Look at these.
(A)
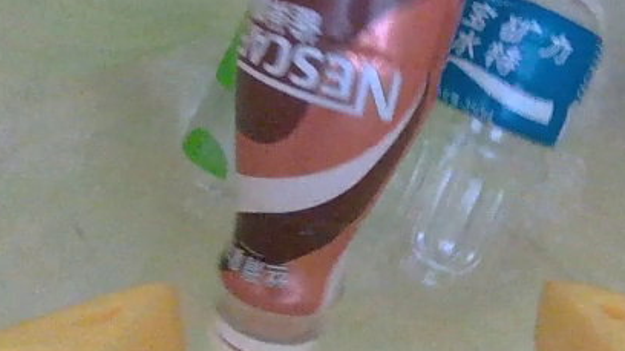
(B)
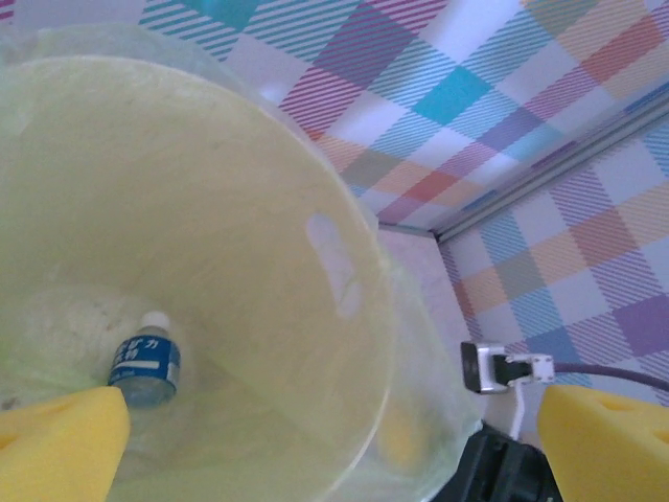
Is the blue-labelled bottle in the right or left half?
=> Left
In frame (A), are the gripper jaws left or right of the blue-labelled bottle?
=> Left
